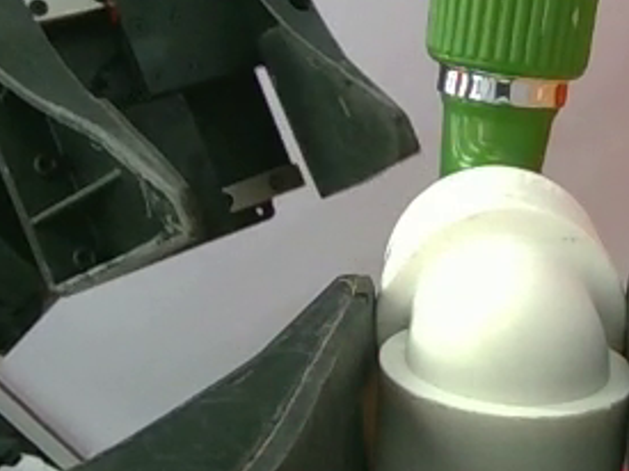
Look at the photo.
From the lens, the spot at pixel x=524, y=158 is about 147 mm away.
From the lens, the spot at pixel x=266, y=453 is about 85 mm away.
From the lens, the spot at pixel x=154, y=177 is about 255 mm away.
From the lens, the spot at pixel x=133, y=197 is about 278 mm away.
